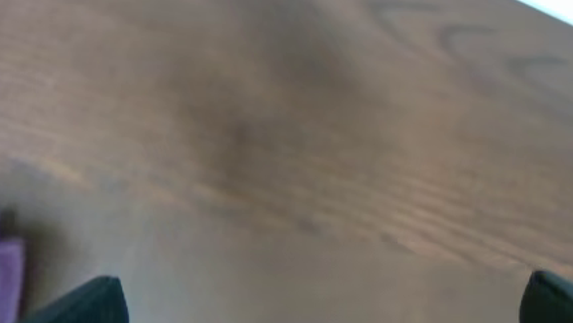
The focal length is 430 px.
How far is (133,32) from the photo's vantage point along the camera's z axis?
36.8 cm

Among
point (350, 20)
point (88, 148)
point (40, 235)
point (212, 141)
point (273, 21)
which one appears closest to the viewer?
point (40, 235)

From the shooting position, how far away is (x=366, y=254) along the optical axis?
0.391 m

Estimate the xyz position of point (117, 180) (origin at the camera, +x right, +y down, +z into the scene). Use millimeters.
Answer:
(-128, 14, 339)

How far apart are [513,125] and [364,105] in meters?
0.197

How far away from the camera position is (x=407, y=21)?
46.9 centimetres

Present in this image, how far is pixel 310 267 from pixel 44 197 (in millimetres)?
210

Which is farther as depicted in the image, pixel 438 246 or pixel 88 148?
pixel 438 246

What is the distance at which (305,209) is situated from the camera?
38.1cm

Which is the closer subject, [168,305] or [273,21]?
[168,305]

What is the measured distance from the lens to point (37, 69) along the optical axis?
0.338 m

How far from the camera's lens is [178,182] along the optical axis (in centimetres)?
35.2

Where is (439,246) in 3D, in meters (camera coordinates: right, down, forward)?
(0.150, 0.083, 0.417)

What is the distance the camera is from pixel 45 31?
346mm

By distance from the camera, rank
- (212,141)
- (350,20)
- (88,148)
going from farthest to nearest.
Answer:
(350,20) > (212,141) > (88,148)

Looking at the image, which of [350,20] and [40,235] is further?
[350,20]

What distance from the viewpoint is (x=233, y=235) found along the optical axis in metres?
0.357

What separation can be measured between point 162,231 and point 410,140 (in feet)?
0.824

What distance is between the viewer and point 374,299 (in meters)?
0.383

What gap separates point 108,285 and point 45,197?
0.263 metres

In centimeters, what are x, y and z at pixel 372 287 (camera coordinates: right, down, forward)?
(7.8, 11.2, 38.5)

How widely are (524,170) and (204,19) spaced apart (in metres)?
0.383
